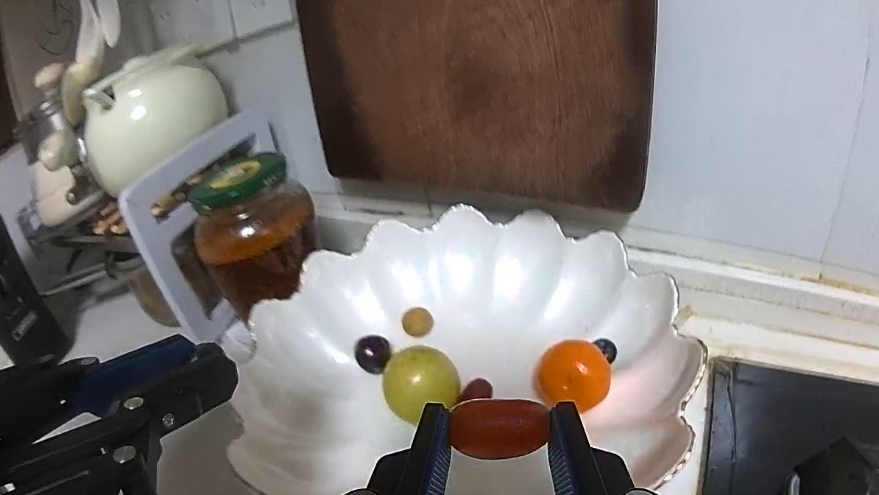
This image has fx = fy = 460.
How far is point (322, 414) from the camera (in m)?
0.282
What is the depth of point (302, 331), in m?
0.306
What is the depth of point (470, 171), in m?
0.324
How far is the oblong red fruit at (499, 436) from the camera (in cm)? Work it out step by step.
True span ≈ 1.7 cm
Opposite edges: (499, 399), (499, 460)
Span in the image = 460 − 399 = 61 px
Depth = focal length × true span / span in the image = 460 × 1.7 / 61 = 12.8 cm
